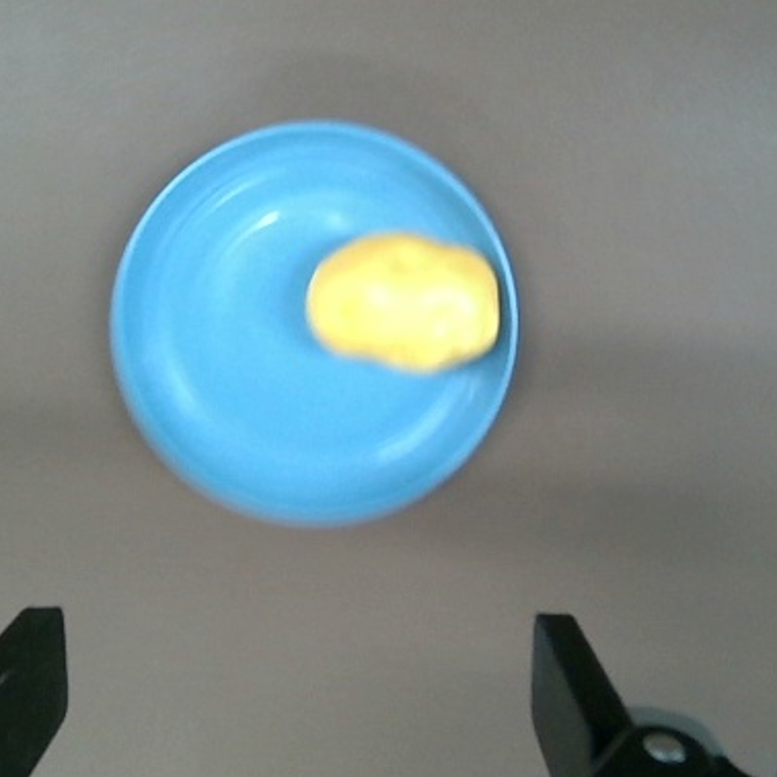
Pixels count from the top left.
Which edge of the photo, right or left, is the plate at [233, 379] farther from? Right.
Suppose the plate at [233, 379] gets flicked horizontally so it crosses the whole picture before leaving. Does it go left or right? Right.
